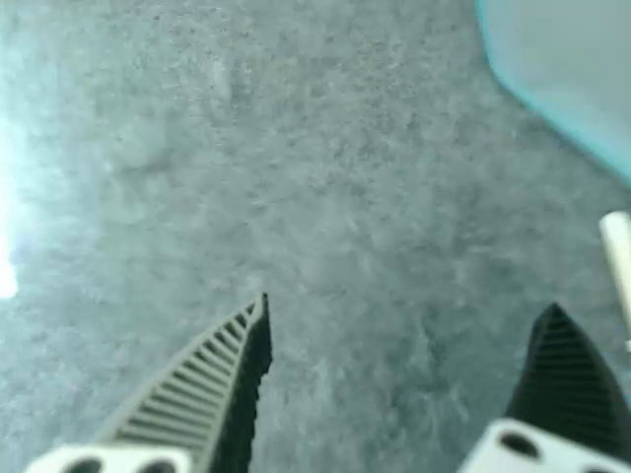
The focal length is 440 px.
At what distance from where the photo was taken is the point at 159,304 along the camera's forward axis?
0.223 metres

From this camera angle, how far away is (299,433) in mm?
196

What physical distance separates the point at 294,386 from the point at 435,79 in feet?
0.641

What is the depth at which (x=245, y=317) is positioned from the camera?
0.114m

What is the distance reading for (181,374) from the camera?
0.094m

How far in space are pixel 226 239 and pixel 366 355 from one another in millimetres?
93

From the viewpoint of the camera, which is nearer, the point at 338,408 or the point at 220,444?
the point at 220,444

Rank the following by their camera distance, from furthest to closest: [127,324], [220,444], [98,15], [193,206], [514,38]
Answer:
[98,15]
[514,38]
[193,206]
[127,324]
[220,444]

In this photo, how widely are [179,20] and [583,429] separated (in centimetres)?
32.0

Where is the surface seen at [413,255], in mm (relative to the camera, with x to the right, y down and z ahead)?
(50, 9, 225)

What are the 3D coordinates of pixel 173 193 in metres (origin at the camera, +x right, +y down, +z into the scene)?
(-0.079, -0.025, 0.248)

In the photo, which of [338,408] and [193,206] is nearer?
[338,408]

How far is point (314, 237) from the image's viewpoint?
0.233 meters

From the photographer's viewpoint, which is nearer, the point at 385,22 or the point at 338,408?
the point at 338,408

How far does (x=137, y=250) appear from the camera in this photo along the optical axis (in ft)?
0.773

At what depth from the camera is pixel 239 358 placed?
0.323ft

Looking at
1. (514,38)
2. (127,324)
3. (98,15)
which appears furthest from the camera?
(98,15)

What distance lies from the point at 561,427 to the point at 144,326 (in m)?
0.191

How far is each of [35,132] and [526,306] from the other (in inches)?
11.51

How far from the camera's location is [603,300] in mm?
211

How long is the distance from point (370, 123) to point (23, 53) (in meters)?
0.238

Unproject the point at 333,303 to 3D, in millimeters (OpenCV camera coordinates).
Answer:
(10, 32, 218)

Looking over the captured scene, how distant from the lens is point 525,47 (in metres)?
0.273
